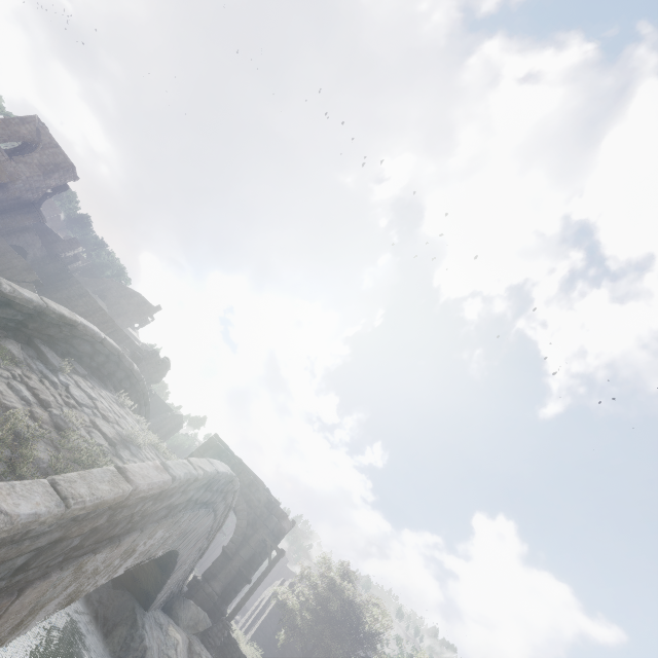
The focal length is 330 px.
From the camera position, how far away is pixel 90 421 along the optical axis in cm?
496

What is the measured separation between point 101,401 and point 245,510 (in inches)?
651

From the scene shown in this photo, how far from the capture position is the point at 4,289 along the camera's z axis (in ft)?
15.5

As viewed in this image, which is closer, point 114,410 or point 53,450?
point 53,450

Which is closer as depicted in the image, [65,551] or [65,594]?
[65,551]

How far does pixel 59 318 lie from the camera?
18.5 ft

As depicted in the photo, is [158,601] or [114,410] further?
[158,601]

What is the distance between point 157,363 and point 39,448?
28284mm

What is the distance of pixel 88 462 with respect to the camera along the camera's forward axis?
13.2 ft

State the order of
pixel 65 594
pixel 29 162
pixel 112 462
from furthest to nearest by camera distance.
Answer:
pixel 29 162 > pixel 112 462 > pixel 65 594

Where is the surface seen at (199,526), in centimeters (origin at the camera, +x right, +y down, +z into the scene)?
(-272, 417, 693)

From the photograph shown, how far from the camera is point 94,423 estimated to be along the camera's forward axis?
498cm

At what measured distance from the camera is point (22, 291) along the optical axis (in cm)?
502

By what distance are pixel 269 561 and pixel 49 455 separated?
653 inches

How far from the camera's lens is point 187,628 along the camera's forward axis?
12.2 metres

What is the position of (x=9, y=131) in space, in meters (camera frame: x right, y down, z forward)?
(-28.99, -17.97, 29.88)

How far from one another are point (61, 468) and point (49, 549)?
3.35ft

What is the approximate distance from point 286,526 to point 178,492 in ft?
58.8

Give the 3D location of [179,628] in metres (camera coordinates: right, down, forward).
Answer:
(-5.09, 10.21, 11.20)

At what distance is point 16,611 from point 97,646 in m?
7.69

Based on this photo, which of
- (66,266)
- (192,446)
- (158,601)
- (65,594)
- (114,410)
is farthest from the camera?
(192,446)

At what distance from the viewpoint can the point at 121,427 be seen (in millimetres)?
5621

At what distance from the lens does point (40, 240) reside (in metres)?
34.8
